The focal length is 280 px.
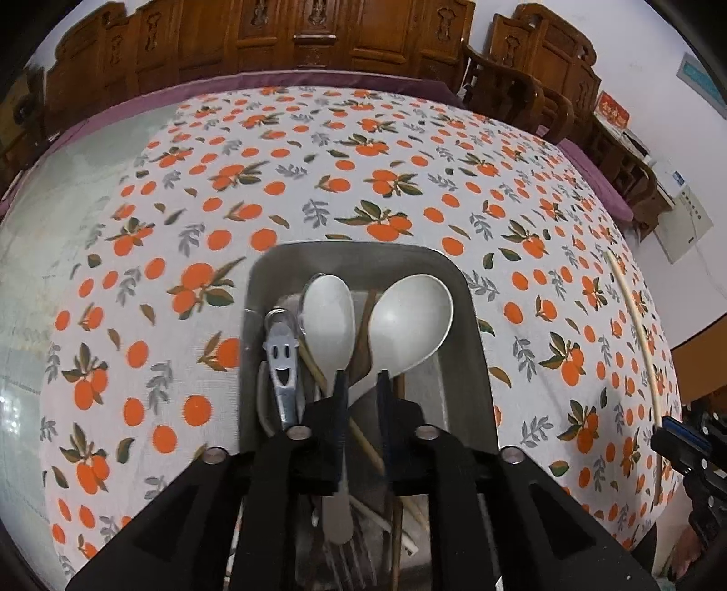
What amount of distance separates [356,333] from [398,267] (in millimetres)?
50

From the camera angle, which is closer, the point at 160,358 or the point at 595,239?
the point at 160,358

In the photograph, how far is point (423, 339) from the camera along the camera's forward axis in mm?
147

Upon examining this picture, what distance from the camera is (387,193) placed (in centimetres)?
26.3

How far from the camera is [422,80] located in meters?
0.81

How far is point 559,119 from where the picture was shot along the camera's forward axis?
1.647ft

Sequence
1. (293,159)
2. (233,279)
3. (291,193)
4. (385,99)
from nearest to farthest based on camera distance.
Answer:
1. (233,279)
2. (291,193)
3. (293,159)
4. (385,99)

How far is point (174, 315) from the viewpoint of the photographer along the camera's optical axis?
17.3cm

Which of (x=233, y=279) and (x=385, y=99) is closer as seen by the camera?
(x=233, y=279)

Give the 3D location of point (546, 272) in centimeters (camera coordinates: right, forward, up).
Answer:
(19.9, 25.5, 3.9)

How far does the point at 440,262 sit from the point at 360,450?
123 mm

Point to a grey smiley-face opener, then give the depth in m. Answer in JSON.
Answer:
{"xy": [283, 364], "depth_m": 0.151}

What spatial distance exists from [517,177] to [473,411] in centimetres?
36.5

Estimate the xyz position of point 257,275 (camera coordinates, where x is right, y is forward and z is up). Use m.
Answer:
(-0.057, 0.142, 0.018)

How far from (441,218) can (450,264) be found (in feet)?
0.39

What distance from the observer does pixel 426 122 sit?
1.225ft

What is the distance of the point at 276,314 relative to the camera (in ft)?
0.56

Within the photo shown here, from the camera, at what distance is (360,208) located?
0.25 meters
